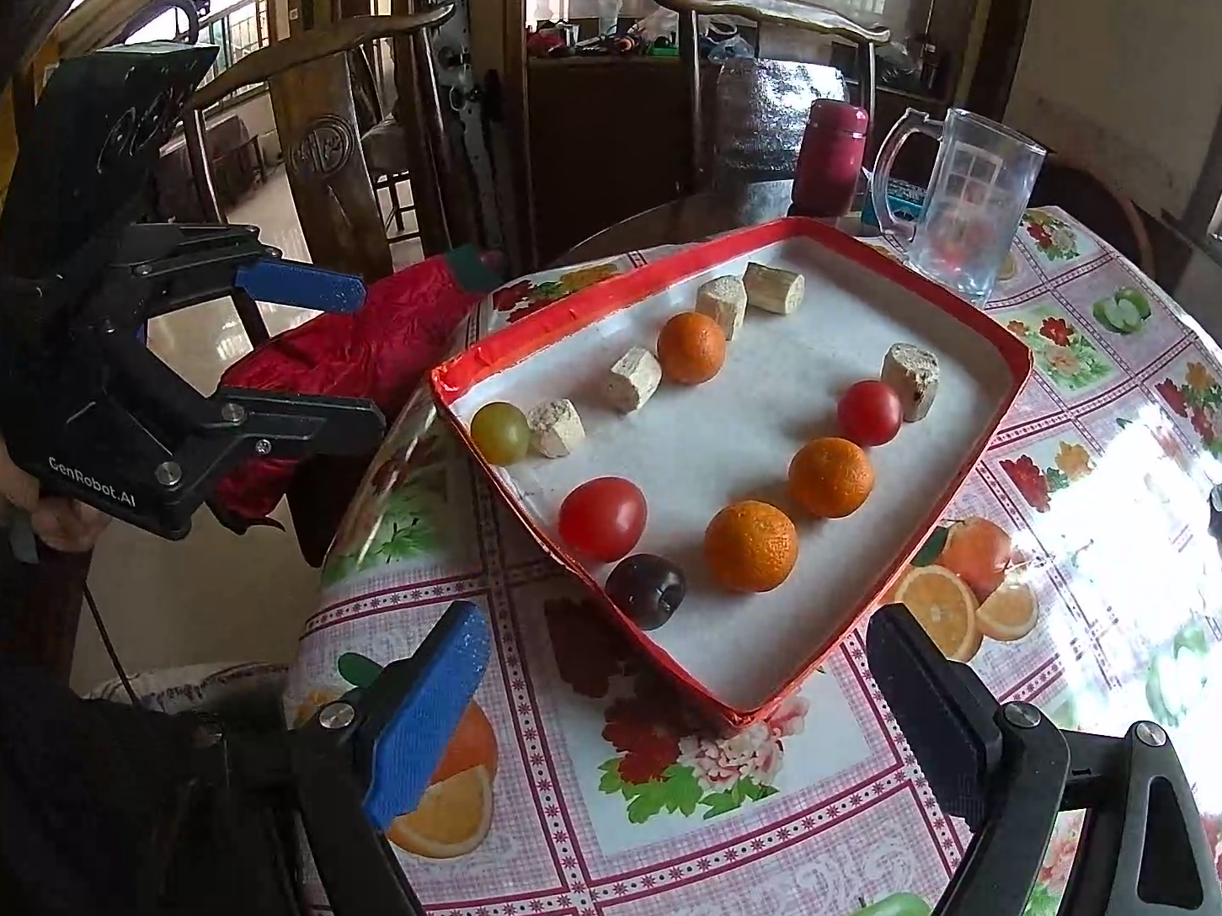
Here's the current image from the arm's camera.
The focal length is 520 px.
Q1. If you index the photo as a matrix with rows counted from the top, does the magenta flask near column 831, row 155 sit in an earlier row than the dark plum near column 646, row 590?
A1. Yes.

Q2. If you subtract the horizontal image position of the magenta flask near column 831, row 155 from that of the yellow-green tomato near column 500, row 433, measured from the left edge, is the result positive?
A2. No.

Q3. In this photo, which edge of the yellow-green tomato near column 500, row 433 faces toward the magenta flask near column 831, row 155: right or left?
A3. Right.

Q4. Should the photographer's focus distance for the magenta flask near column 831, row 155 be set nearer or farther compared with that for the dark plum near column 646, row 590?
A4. Farther.

